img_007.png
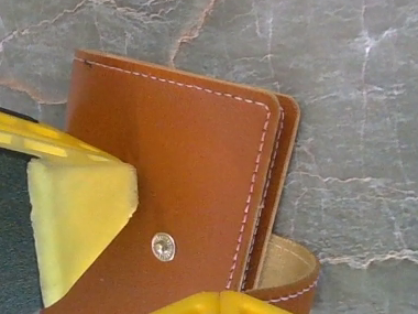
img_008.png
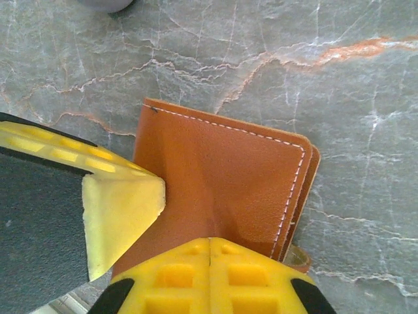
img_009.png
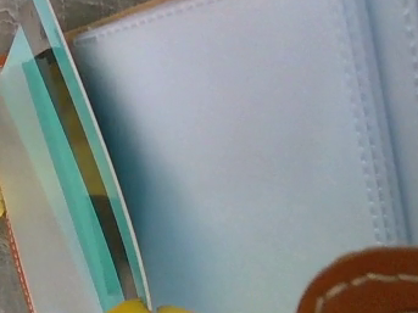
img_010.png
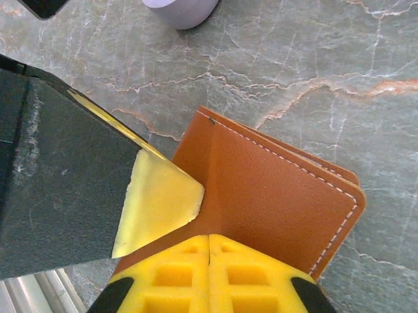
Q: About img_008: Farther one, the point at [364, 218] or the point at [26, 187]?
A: the point at [364, 218]
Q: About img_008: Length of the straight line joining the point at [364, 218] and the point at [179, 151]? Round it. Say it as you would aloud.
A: three inches
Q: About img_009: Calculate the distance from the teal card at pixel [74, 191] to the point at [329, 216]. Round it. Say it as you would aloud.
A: two inches
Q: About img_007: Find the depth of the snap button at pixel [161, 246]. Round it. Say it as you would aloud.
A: five inches
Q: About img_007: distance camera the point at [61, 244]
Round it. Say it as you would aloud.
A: four inches
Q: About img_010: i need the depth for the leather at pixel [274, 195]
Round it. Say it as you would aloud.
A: three inches
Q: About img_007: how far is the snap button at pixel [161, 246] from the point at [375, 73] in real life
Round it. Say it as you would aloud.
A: three inches
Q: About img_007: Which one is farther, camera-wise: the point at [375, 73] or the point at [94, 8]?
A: the point at [94, 8]
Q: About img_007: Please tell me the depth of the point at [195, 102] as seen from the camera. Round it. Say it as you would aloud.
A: five inches
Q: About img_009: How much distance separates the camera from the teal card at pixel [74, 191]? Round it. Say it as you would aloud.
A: four inches
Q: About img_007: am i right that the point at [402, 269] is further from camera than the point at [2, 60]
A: no
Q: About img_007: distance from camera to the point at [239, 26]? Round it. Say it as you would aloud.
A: five inches
